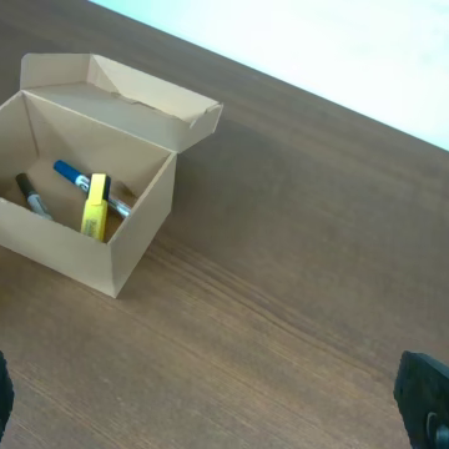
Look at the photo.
Q1. From which side should air be blown at the yellow highlighter at 95,210 to move it toward the photo's middle, right or left?
A1. left

Q2. Moving the marker at 31,197 away from the photo's centre by pulling: which side is the puller on, right or left?
A2. left

